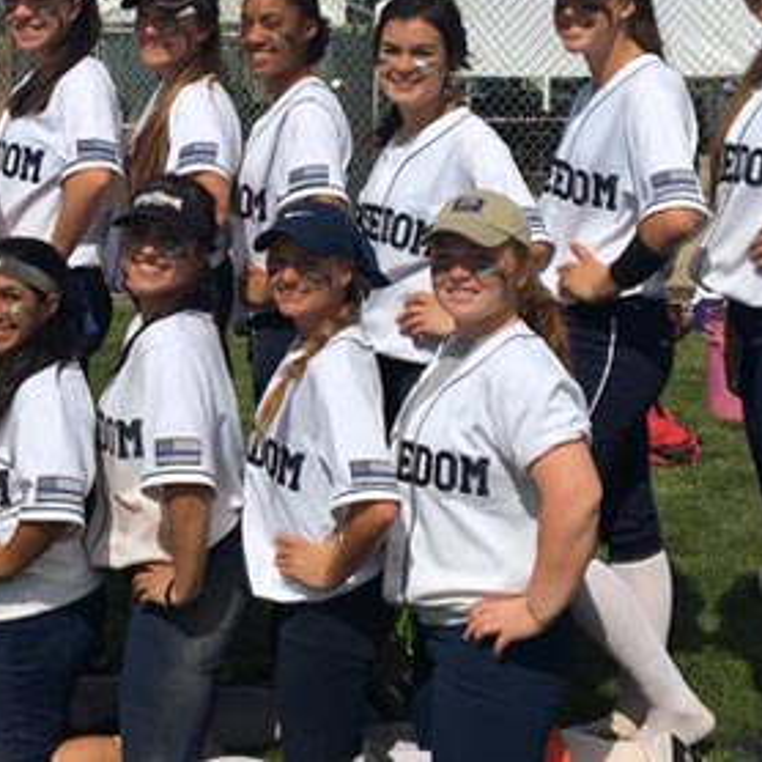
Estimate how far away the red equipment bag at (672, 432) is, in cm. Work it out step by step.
Opposite edges: (659, 402), (659, 465)
True size ≈ 27.9 cm
Size in the image = 465 - 402 = 63 px
Focal length ≈ 1530 px
Distance = focal length * true size / size in the image = 1530 * 27.9 / 63 = 677.6 cm
